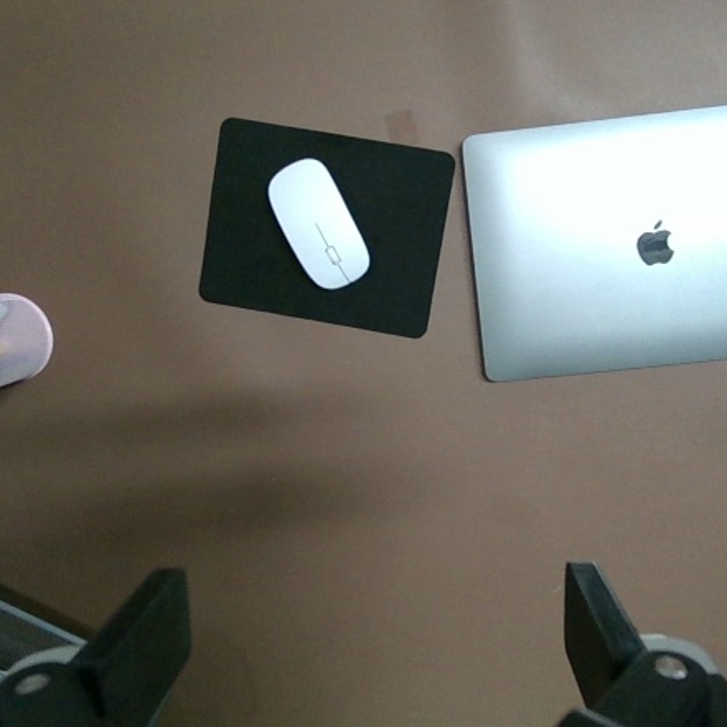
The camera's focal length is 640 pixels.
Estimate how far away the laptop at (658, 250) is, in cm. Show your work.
Actual size ≈ 20.9 cm
Edge pixels: (645, 115), (670, 363)
Size in pixels = √((670 - 645)² + (363 - 115)²) = 249 px
Depth = focal length × actual size / size in pixels = 640 × 20.9 / 249 = 53.7 cm
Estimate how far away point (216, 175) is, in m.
0.56
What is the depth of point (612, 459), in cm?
56.8
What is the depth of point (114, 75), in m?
0.55
